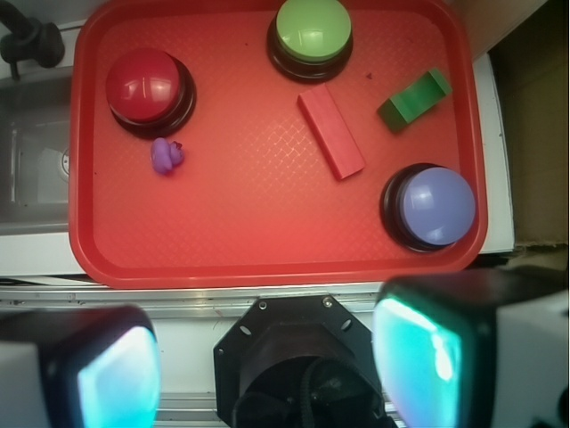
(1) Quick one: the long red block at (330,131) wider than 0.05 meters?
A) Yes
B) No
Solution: B
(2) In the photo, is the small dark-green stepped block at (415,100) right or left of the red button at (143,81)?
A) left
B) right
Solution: B
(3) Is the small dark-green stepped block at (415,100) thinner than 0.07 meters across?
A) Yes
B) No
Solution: A
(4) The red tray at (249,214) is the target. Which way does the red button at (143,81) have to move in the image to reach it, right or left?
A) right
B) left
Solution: A
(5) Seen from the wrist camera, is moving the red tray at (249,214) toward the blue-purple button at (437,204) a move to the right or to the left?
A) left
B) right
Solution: B
